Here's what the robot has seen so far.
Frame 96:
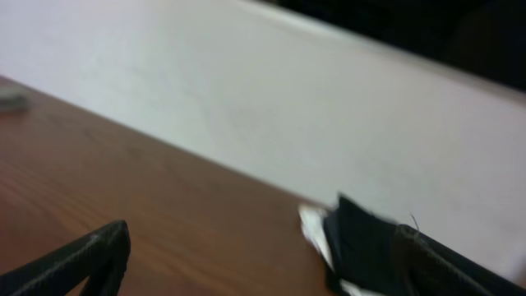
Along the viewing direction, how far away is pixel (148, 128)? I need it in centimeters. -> Roughly 66.0 cm.
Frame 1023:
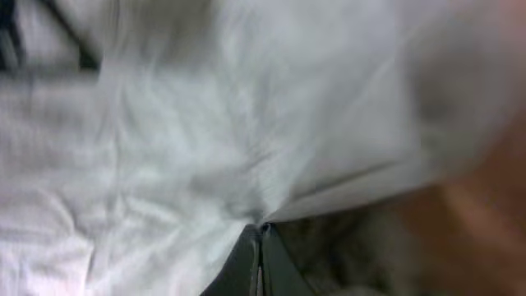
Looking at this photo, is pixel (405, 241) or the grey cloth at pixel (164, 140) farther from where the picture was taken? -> The grey cloth at pixel (164, 140).
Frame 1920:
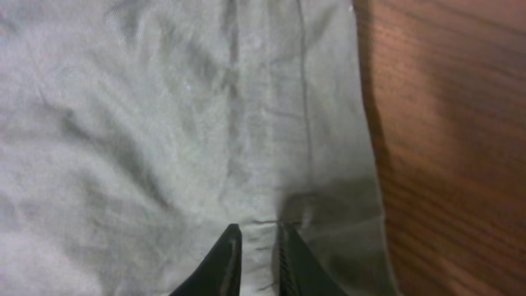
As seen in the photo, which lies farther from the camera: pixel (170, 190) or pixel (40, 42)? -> Pixel (40, 42).
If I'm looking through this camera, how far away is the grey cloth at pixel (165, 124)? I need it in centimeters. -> Roughly 16.3 cm.
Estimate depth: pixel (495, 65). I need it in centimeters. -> Roughly 13.4 cm.
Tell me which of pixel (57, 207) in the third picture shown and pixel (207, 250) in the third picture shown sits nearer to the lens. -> Pixel (207, 250) in the third picture shown.
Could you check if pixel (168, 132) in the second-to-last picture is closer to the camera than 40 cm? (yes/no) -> Yes.
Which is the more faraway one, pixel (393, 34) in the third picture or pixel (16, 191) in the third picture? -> Pixel (16, 191) in the third picture.
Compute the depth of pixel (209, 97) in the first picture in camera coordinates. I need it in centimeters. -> Roughly 61.0 cm.
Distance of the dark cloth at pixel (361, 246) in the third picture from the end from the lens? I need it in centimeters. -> Roughly 41.2 cm.
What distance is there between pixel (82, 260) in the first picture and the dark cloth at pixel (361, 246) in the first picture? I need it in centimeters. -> Roughly 41.6 cm.
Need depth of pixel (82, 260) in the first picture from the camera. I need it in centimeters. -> Roughly 7.1 cm.
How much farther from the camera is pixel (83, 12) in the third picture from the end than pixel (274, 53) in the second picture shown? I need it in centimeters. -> 38.0 cm.
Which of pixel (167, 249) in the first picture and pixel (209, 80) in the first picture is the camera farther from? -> Pixel (209, 80) in the first picture.
